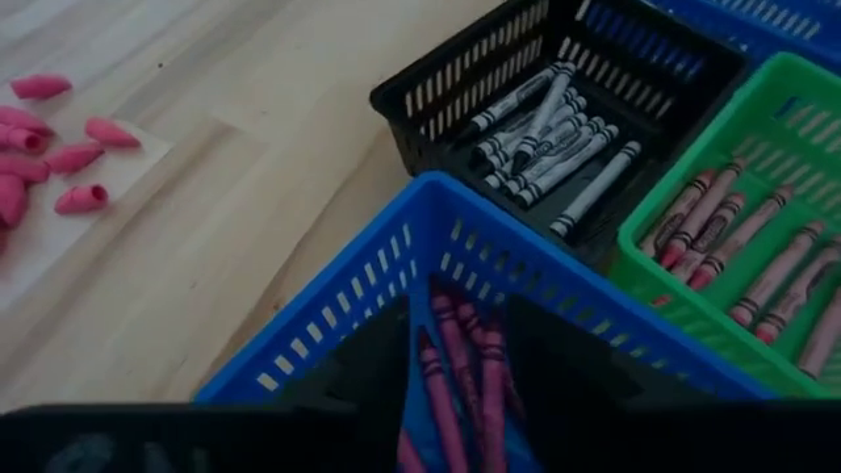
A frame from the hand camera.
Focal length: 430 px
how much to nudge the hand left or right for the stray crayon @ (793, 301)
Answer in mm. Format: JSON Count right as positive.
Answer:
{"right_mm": 159}
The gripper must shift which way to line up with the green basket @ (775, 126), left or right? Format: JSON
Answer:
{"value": "right"}
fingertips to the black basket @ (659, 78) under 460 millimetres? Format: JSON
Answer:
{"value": true}
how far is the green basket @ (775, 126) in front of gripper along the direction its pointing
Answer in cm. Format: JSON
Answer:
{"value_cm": 12.7}
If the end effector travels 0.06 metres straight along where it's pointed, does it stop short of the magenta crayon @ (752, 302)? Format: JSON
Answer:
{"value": true}
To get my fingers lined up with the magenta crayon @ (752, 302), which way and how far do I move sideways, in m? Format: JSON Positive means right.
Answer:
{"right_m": 0.139}
